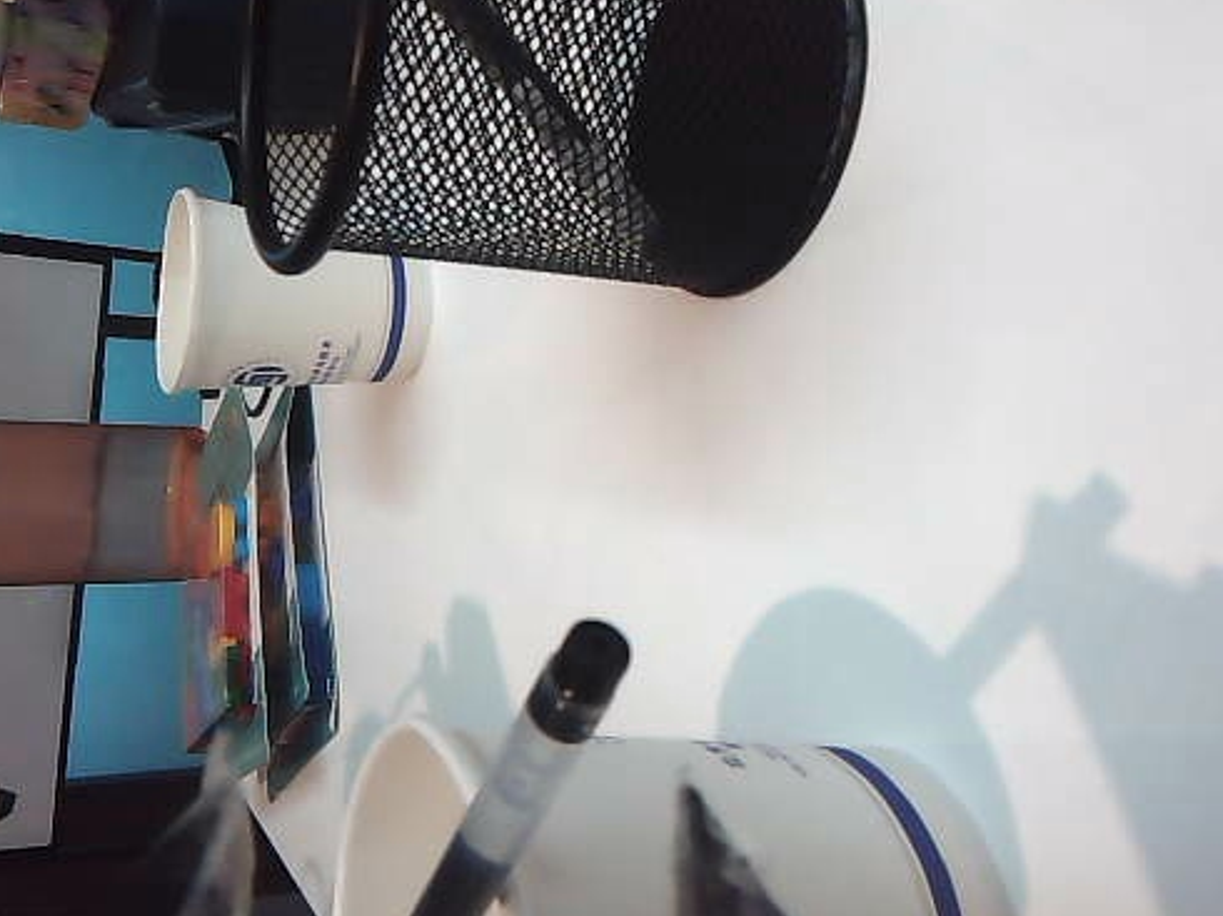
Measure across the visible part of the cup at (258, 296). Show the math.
Physical span: about 10.3 cm
Edges: (160, 289), (431, 311)
Apparent span = sqrt((431 - 160)^2 + (311 - 289)^2) = 272 px
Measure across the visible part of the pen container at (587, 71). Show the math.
Physical span: about 12.7 cm
Edges: (252, 11), (863, 75)
Apparent span = sqrt((863 - 252)^2 + (75 - 11)^2) = 614 px
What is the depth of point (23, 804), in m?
2.25
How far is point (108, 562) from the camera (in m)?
0.71
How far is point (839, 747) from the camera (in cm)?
19.3
